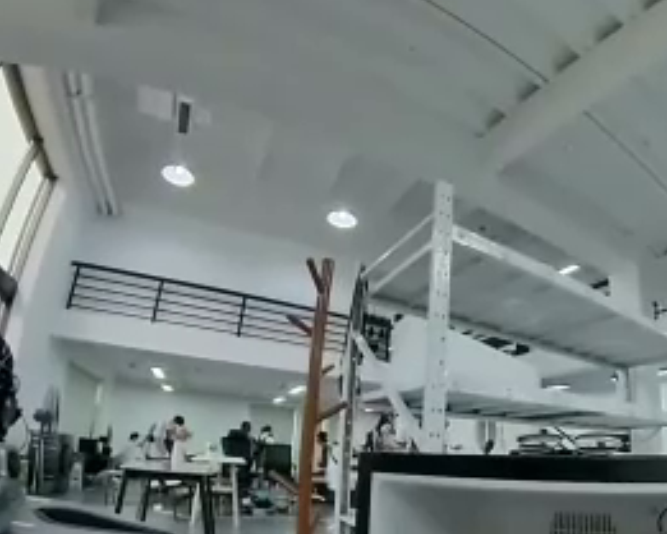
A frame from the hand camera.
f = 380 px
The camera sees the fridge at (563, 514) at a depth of 358 millimeters.
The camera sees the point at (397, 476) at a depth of 345 millimeters.
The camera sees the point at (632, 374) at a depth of 1943 millimeters.
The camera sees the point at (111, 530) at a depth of 198 millimeters.
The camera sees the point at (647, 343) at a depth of 1526 millimeters.
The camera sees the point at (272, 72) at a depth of 1847 millimeters.
